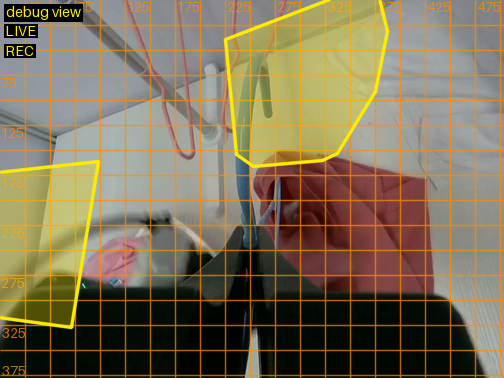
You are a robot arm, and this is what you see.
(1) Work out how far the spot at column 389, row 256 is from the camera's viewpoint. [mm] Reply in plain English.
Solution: The estimated depth of the spot at column 389, row 256 from the camera is 451 millimeters.
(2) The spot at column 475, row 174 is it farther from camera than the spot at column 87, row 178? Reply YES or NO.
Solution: NO
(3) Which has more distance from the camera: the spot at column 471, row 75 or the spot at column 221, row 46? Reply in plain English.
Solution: Between the spot at column 221, row 46 and the spot at column 471, row 75, the object deeper in the scene is the spot at column 221, row 46.
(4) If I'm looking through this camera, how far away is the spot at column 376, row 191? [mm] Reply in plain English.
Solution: From the lens, the spot at column 376, row 191 is about 504 millimeters away.
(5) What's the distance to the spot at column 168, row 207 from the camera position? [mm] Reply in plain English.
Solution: From the viewpoint of this photo, the spot at column 168, row 207 is 698 millimeters away.
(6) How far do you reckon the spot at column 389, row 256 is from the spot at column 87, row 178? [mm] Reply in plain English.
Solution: The segment joining the spot at column 389, row 256 and the spot at column 87, row 178 has a length of 791 millimeters.
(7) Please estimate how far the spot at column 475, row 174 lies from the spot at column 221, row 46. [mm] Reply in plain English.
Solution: Between the spot at column 475, row 174 and the spot at column 221, row 46, the distance is 550 millimeters.
